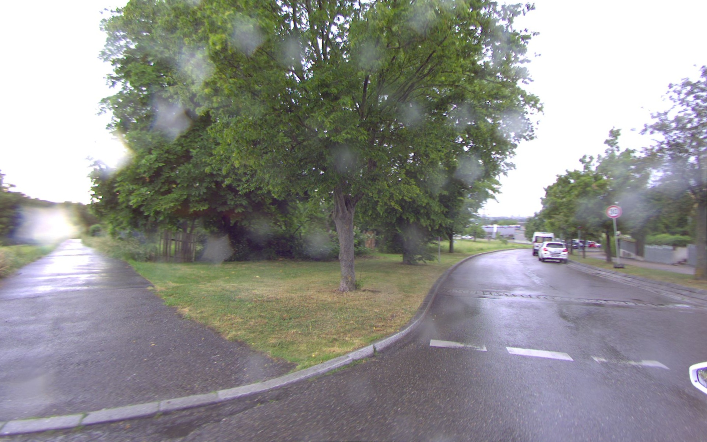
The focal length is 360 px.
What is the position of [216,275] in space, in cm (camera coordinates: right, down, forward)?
(-346, 123, 901)

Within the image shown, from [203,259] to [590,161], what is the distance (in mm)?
21672

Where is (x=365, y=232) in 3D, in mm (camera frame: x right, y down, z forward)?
(591, 508, 22307)

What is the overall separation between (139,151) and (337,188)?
8.00 m

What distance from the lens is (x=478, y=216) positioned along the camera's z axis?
32.5 m

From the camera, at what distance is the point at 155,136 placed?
1232cm

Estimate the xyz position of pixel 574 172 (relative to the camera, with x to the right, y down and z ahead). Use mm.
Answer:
(13293, -3011, 22027)

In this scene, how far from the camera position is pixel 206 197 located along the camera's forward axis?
41.7 feet

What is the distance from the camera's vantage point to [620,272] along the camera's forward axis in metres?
14.6

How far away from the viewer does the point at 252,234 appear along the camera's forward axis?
1570 centimetres

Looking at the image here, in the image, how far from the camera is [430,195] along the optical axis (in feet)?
39.9

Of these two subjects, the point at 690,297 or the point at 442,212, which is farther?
the point at 442,212

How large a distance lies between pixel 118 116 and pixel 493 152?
49.5 ft

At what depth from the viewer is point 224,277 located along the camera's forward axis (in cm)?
836

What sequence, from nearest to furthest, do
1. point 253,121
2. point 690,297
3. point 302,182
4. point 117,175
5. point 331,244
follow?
point 253,121
point 302,182
point 690,297
point 117,175
point 331,244

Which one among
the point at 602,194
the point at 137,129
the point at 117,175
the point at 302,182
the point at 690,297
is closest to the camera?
the point at 302,182

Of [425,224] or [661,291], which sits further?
[425,224]

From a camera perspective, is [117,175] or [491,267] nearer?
[117,175]

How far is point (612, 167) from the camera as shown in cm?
1970

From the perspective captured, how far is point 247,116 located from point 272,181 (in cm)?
99

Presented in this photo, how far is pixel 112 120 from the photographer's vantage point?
1511cm

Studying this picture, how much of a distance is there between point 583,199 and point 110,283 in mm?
21620

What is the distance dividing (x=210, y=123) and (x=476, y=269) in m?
11.2
